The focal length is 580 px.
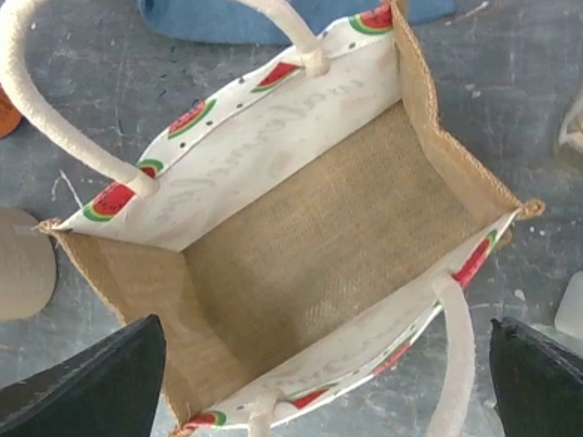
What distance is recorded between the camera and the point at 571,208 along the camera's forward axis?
392 mm

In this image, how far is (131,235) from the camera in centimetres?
36.0

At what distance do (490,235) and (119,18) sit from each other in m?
0.358

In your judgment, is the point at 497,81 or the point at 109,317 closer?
the point at 497,81

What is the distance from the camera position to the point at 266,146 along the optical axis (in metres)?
0.377

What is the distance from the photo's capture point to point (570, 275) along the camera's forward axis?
38.8 cm

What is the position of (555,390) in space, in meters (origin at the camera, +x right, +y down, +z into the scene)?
(0.048, 0.031, 0.099)

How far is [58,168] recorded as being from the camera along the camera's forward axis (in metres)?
0.483

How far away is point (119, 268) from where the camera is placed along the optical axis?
1.112 ft

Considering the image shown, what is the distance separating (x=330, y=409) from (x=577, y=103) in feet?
0.857

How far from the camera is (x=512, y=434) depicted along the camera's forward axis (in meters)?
0.125

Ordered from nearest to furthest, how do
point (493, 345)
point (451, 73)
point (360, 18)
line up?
point (493, 345) → point (360, 18) → point (451, 73)

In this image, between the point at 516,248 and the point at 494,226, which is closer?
the point at 494,226

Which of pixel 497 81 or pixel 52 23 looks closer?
pixel 497 81

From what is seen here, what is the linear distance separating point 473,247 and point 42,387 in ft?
0.791

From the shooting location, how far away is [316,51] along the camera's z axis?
289mm

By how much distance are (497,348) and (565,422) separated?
4.3 cm

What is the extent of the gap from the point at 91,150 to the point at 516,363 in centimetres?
21.0

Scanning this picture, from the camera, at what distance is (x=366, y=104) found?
39.2cm

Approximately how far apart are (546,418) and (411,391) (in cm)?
31.4

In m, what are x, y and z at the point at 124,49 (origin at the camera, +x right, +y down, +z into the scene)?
(-0.131, -0.132, 0.480)

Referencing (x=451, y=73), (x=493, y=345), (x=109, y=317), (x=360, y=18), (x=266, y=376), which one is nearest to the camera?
(x=493, y=345)

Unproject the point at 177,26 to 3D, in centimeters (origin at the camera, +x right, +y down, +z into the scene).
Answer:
(-8.3, -14.1, 44.8)
